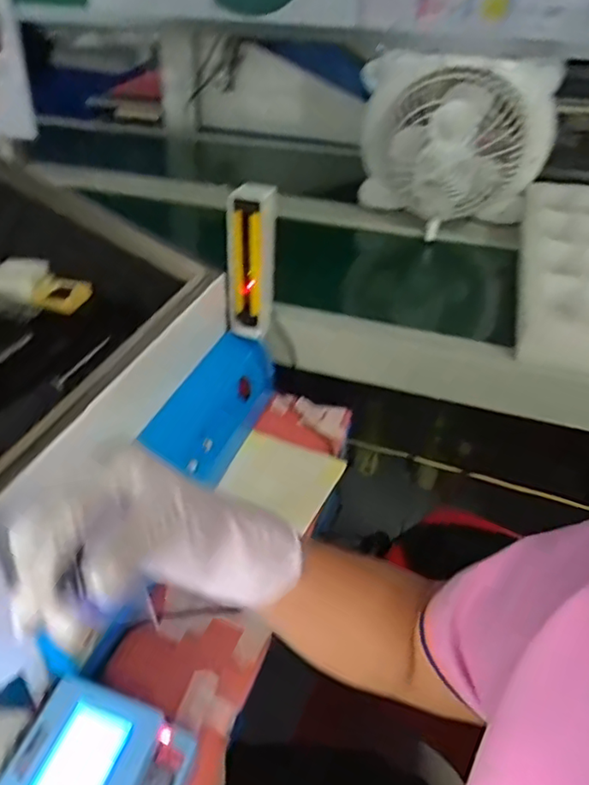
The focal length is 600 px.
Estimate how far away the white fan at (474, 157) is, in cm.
85.0
